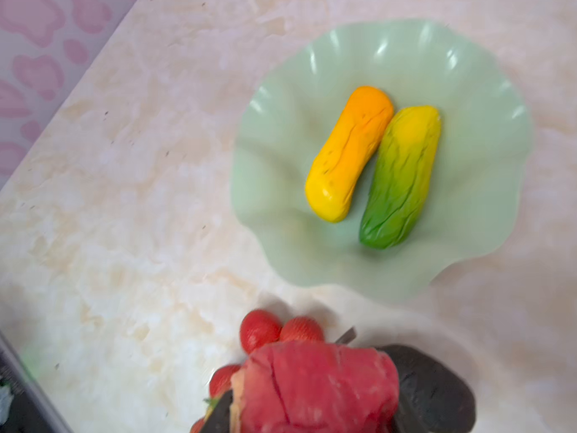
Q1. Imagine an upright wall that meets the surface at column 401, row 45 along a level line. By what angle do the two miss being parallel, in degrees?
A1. 42

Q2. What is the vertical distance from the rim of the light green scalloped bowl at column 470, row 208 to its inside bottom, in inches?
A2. 2

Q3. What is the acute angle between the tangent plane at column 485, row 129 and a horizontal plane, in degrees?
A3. 46

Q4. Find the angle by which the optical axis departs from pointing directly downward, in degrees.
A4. 27

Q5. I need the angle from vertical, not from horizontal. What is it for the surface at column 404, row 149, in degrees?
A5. 79

